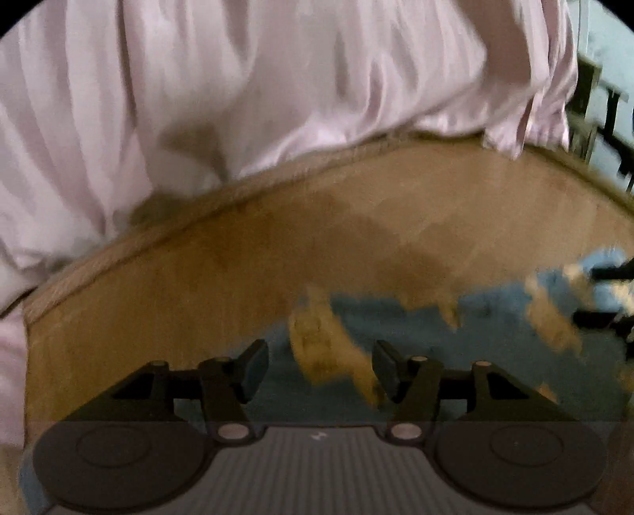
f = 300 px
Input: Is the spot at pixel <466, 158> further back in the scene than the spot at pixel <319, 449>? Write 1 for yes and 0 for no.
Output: 1
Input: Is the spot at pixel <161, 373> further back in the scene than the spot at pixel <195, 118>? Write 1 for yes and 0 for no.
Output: 0
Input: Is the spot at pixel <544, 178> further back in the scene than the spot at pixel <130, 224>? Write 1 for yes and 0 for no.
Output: 1
